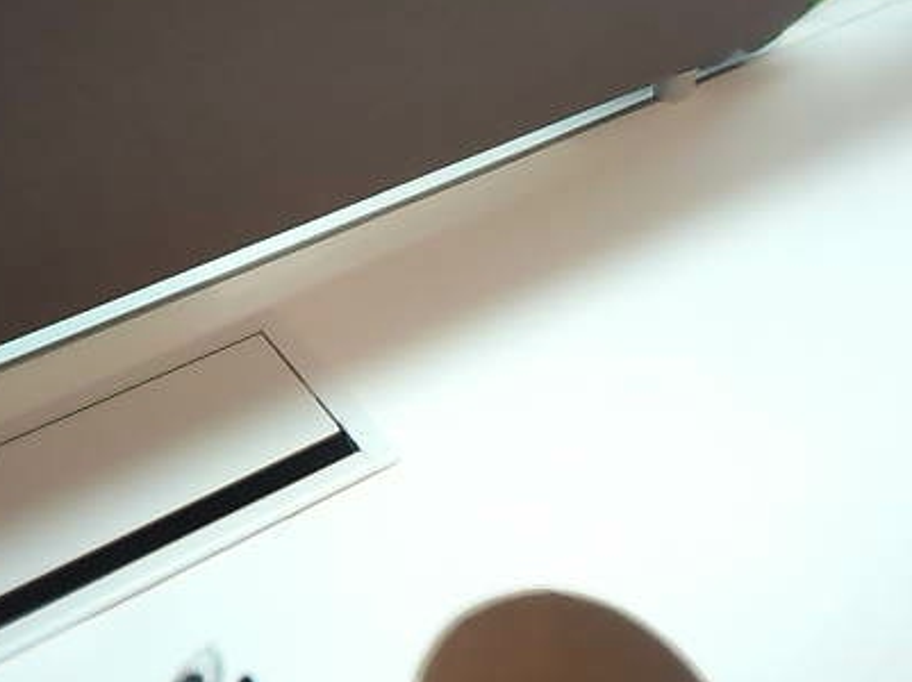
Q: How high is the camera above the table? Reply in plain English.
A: The camera is at 33.8 centimeters.
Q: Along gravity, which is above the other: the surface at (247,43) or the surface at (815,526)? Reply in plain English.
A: It's the surface at (247,43).
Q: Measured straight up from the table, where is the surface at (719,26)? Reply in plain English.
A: It's 4.4 centimeters up.
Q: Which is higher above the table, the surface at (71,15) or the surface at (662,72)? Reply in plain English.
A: It's the surface at (71,15).
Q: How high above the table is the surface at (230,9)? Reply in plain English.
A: It's 15.0 centimeters up.
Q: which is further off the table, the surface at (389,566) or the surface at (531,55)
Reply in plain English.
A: It's the surface at (531,55).
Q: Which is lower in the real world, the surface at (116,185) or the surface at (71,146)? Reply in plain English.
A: The surface at (116,185) is lower.
